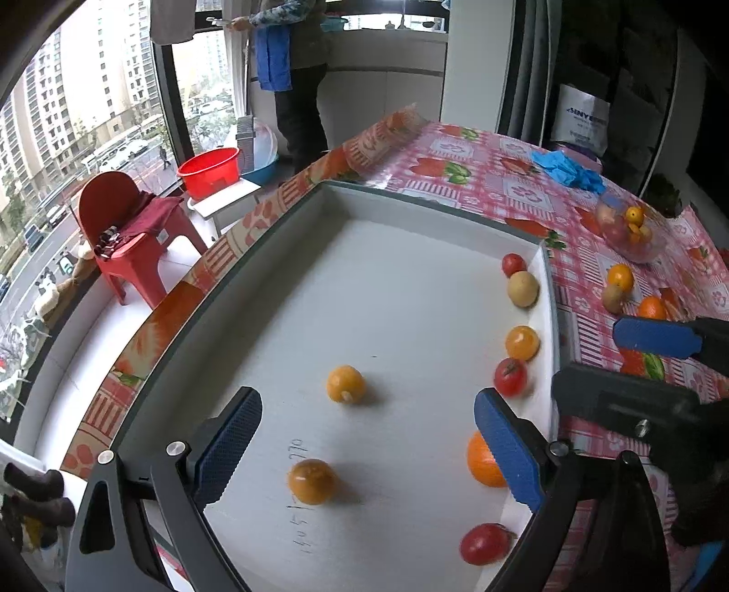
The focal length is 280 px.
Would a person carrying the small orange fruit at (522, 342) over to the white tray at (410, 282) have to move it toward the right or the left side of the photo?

Left

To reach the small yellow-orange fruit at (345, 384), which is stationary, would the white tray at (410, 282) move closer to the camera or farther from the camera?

Closer

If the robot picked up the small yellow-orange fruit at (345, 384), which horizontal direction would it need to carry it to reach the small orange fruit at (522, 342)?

Right

